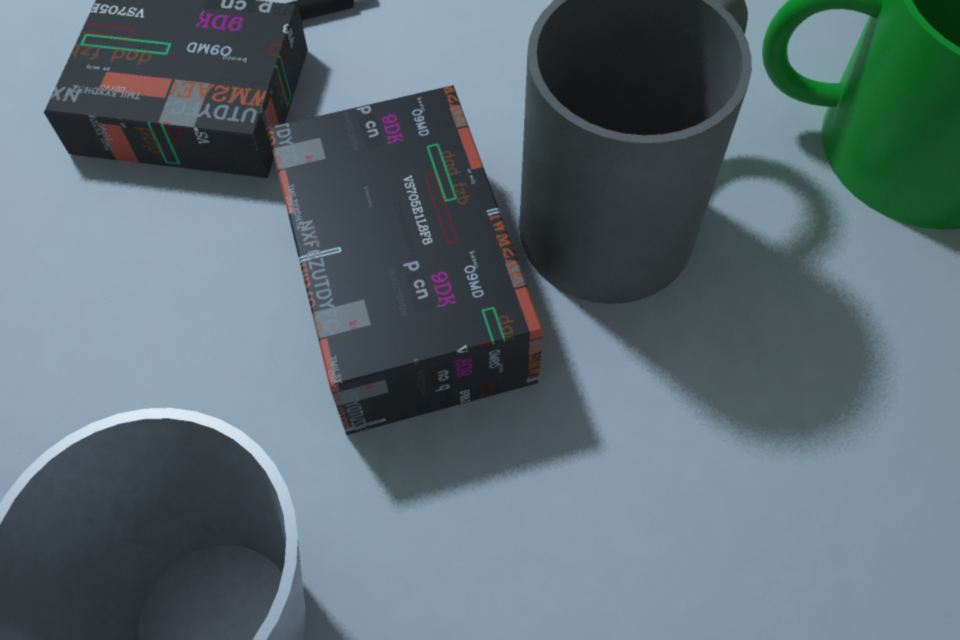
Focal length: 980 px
Prompt: How far does the camera sit from the spot at pixel (112, 511)?
Response: Around 30.0 centimeters.

Prompt: Guess how far the mug @ (618, 185) is from the lens.
Response: The mug @ (618, 185) sits about 32.3 centimeters away.

Prompt: The box @ (180, 83) is how far from the camera?
Response: Roughly 40.9 centimeters from the viewpoint.

Prompt: Distance, the mug @ (618, 185) to the spot at pixel (632, 110)?
Response: approx 8.2 centimeters

Prompt: What's the range from the camera to the spot at pixel (379, 132)?
Response: Approximately 37.7 centimeters.

Prompt: Report the depth value at the spot at pixel (893, 155).
Response: 38.4 centimeters or so.

Prompt: What's the depth to the spot at pixel (382, 461)?
Response: 36.1 centimeters.

